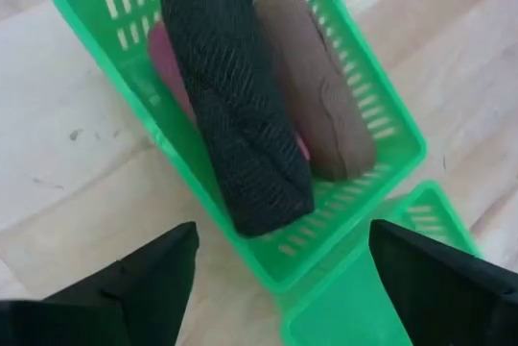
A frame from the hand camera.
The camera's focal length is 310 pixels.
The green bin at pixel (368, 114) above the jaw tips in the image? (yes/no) Yes
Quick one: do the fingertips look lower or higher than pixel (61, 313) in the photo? Higher
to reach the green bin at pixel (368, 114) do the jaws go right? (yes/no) Yes
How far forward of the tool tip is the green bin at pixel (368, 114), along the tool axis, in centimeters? 8.2 cm
